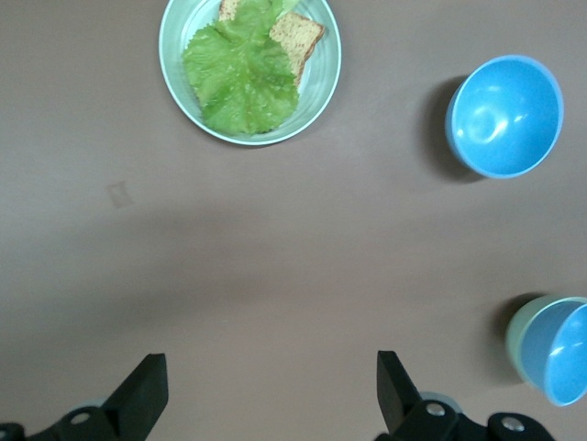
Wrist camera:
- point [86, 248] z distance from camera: 43 cm
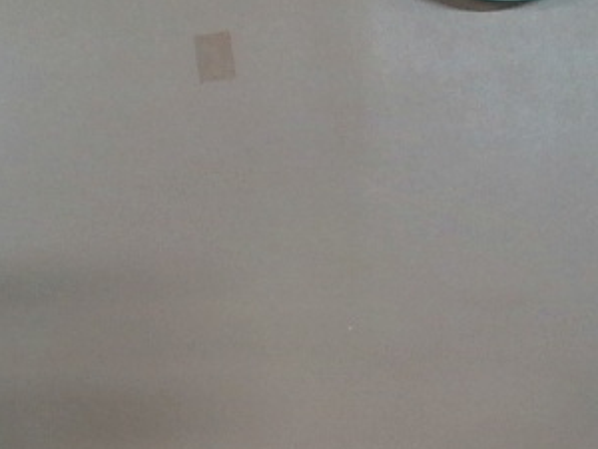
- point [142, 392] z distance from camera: 53 cm
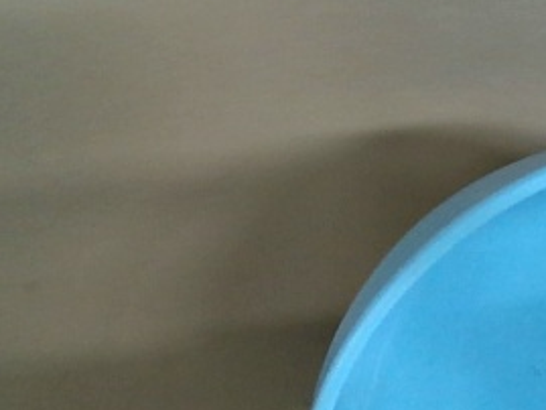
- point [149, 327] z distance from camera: 20 cm
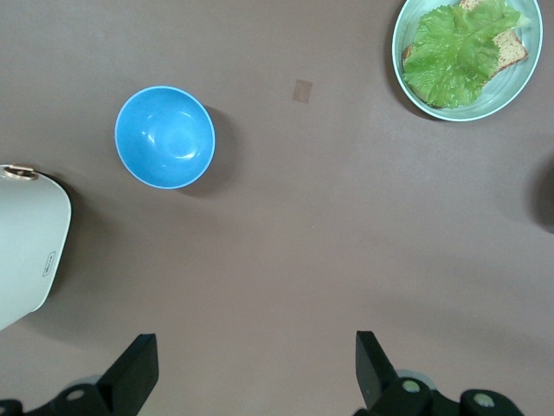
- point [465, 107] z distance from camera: 47 cm
